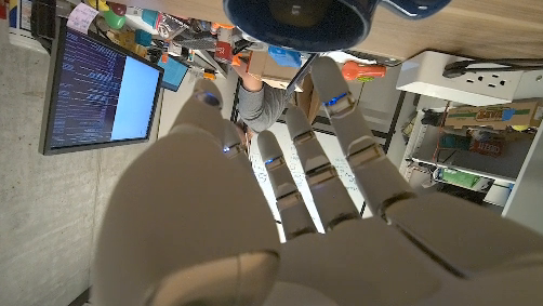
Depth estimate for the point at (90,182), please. 1.45 meters
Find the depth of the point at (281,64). 0.85 meters
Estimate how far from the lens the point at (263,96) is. 1.34 meters
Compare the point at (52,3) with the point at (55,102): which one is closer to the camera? The point at (52,3)
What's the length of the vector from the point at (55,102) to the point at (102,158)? 1.04 meters
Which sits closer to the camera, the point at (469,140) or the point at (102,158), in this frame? The point at (102,158)
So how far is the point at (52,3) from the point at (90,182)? 1.24 meters
